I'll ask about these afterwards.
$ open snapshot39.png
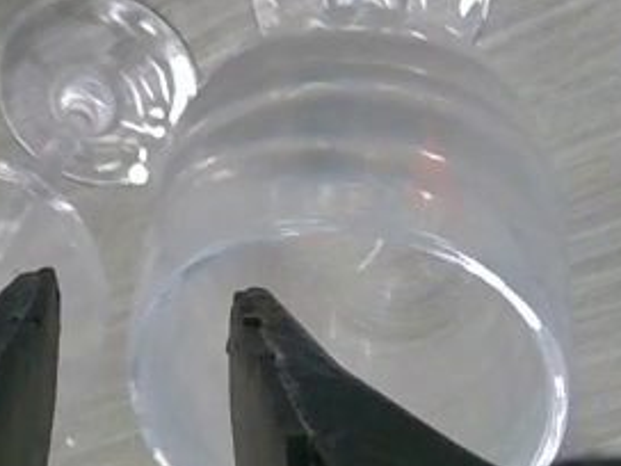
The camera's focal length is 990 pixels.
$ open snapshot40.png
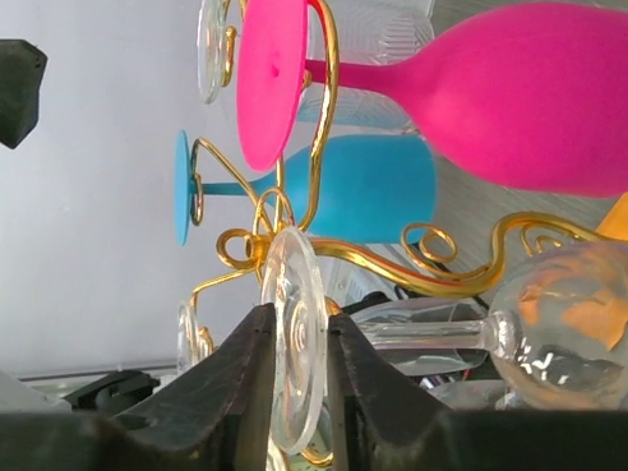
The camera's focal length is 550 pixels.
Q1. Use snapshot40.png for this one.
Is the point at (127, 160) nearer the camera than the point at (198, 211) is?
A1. No.

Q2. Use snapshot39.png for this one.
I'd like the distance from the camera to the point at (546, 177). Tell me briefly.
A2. Looks like 30.8 cm.

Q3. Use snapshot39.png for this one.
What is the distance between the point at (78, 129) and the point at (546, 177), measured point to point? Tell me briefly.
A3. 14.7 cm

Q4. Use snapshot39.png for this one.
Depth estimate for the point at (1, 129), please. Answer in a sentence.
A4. I'd say 32.1 cm.

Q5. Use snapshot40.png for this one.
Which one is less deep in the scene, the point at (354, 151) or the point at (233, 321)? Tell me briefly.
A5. The point at (354, 151), it seems.

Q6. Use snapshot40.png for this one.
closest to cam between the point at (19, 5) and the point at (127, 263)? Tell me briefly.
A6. The point at (19, 5).

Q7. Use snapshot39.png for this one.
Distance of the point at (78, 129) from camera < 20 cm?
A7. No.

